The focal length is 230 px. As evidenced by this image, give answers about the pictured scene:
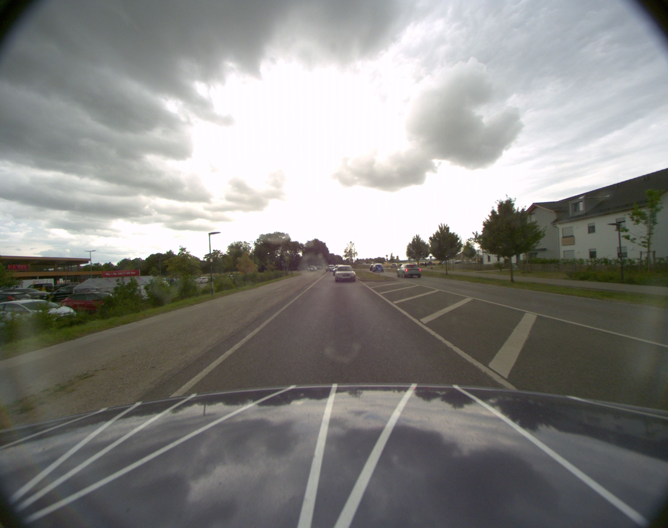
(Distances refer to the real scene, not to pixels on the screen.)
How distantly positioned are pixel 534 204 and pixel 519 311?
115 feet

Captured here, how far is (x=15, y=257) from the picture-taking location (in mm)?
52547

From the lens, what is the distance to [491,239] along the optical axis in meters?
18.9

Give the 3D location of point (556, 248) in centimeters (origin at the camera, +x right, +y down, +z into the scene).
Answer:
(2905, -241, 3079)

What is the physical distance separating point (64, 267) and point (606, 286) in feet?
342

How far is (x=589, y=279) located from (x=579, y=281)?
0.73 m

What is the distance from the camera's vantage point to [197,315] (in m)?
9.38

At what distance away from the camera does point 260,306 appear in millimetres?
10257

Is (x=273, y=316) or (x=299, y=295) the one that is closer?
(x=273, y=316)

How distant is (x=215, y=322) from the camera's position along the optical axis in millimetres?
7803

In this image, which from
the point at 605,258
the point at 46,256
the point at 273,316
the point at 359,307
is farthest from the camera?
the point at 46,256

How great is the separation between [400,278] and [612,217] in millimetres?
22553

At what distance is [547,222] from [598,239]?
6.87 metres

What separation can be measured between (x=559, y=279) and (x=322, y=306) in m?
23.0

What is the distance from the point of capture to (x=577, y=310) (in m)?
7.53

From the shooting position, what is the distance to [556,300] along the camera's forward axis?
926 centimetres

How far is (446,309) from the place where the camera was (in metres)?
7.99

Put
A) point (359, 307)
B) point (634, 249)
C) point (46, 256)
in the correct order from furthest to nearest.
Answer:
point (46, 256)
point (634, 249)
point (359, 307)

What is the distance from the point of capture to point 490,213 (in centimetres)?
1944

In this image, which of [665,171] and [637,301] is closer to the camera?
[637,301]

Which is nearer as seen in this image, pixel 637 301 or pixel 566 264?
pixel 637 301

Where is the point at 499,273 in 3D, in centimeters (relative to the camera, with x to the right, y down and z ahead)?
(2078, 85, 2970)

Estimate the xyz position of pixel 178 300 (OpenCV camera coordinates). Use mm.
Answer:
(-9955, 2173, 14917)
